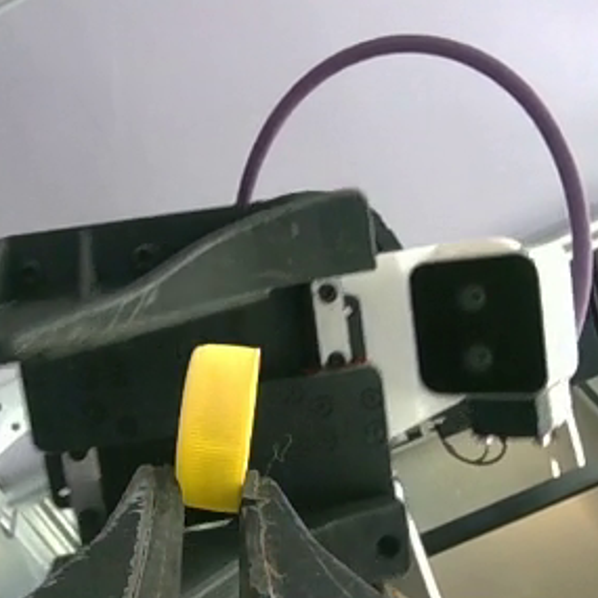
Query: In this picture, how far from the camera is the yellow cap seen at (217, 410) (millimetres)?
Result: Around 135 millimetres.
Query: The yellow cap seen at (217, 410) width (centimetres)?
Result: About 1.2 centimetres, judging by the image.
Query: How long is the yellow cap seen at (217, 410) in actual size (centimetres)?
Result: About 2.7 centimetres, I think.
